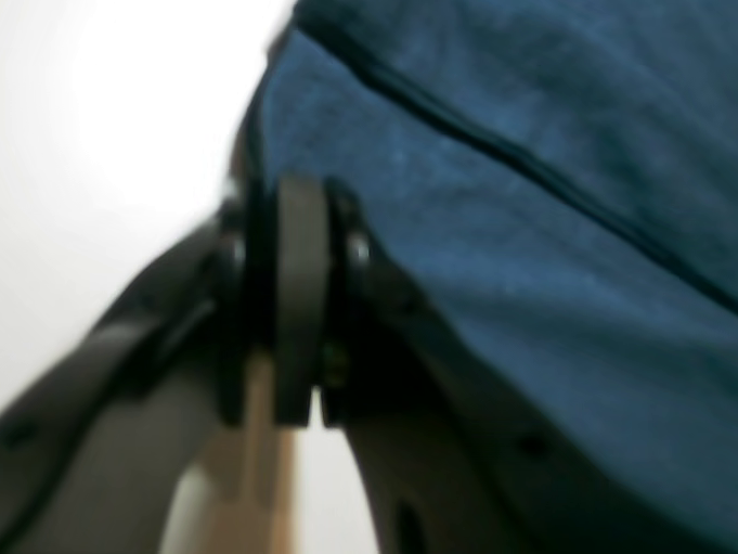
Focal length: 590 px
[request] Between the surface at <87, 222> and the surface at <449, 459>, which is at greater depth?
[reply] surface at <87, 222>
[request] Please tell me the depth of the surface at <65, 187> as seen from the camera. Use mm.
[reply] 128
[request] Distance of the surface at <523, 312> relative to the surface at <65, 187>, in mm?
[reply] 125
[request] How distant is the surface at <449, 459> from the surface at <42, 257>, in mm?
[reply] 102
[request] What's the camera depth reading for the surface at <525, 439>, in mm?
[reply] 67
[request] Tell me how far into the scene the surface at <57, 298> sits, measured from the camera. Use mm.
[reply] 125
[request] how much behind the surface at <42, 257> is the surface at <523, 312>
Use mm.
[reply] 49
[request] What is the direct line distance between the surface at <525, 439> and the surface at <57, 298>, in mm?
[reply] 105
